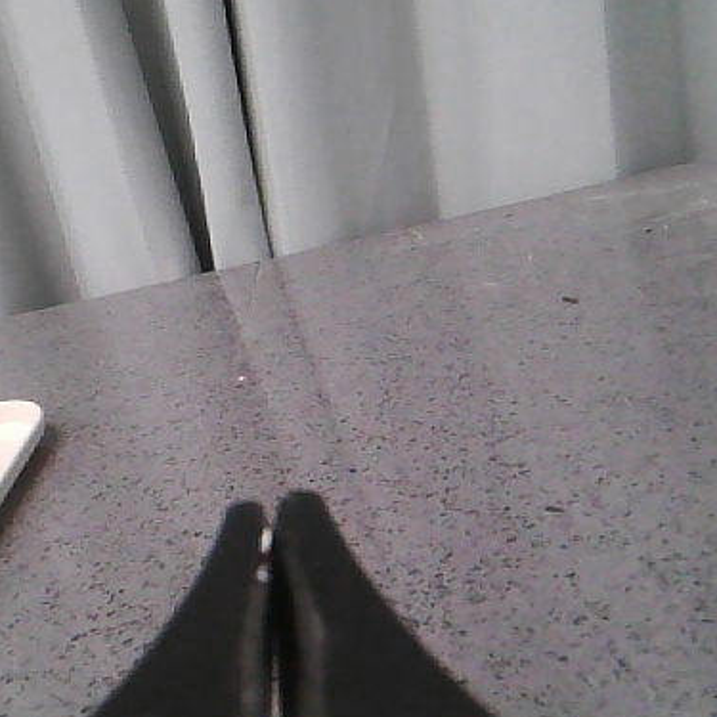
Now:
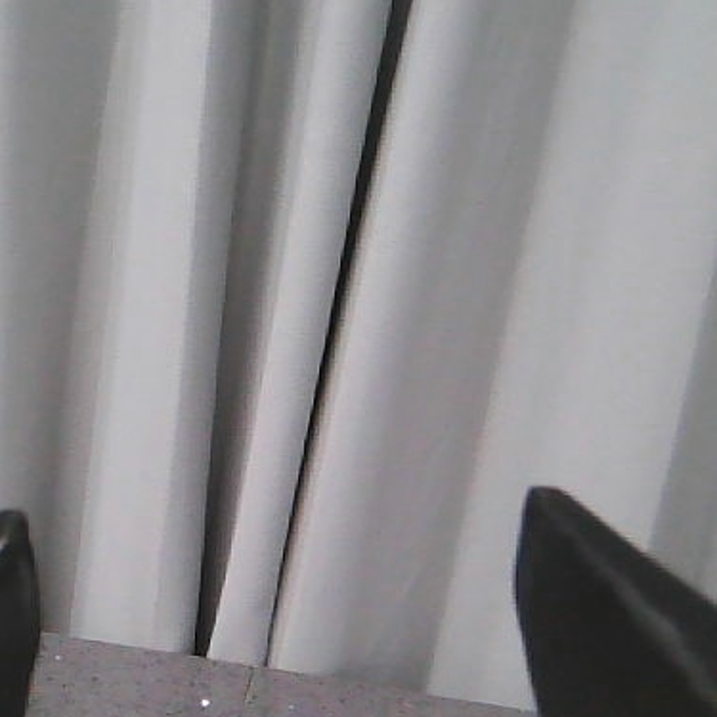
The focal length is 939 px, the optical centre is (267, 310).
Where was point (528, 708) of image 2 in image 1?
[536, 196]
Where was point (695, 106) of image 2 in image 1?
out of view
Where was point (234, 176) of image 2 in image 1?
out of view
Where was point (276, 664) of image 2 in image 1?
[282, 254]
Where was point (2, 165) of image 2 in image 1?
out of view
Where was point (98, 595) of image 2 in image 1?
[93, 258]
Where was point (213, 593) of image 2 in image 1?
[198, 212]
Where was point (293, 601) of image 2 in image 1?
[275, 183]
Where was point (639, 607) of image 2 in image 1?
on the gripper
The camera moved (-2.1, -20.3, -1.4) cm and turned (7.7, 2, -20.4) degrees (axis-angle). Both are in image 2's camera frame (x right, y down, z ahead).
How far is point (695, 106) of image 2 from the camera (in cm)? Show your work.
In image 1: out of view, so can't triangulate
Depth by eye ≈ 58.2 cm
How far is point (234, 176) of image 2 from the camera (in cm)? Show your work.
In image 1: out of view, so can't triangulate
Depth by eye ≈ 62.9 cm
